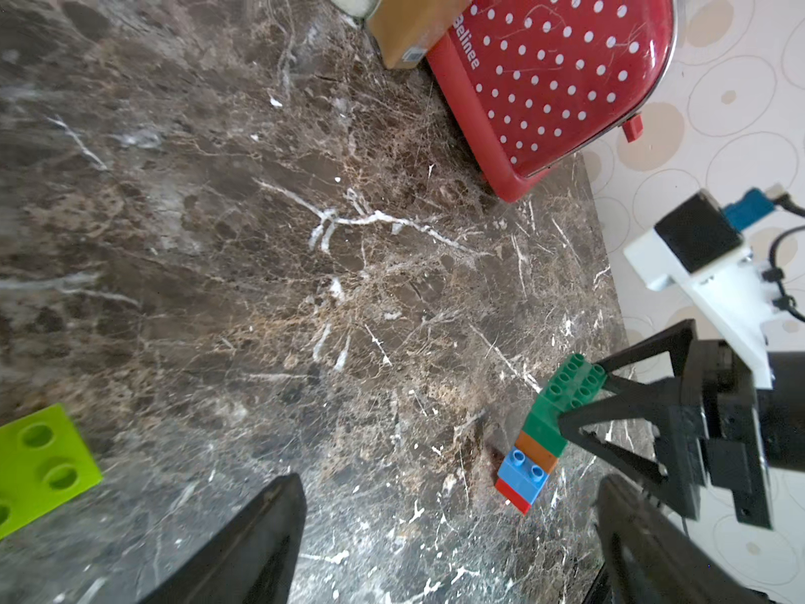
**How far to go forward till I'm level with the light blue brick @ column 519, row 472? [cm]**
12.2

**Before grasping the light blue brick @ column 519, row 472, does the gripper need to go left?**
no

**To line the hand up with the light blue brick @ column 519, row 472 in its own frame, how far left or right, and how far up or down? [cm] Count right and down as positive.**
[5.9, 15.0]

